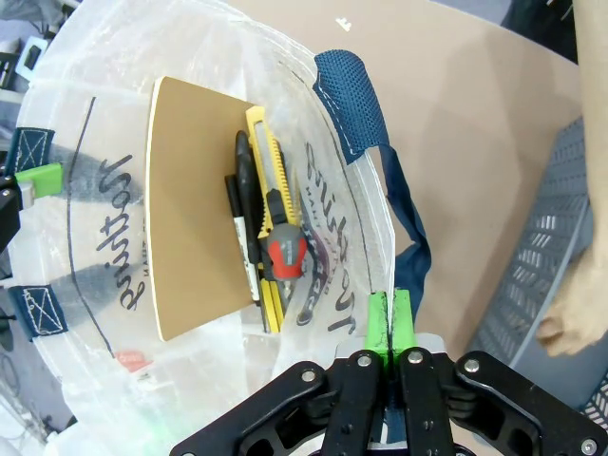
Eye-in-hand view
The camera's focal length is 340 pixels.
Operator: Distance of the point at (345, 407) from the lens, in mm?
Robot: 82 millimetres
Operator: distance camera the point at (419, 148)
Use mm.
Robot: 362 millimetres
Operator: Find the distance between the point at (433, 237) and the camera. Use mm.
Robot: 368 millimetres
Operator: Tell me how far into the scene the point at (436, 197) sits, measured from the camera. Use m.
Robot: 0.365 metres
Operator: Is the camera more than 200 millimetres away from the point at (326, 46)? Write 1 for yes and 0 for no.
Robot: 1
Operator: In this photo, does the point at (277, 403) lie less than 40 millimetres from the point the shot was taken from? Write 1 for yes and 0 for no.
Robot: 0
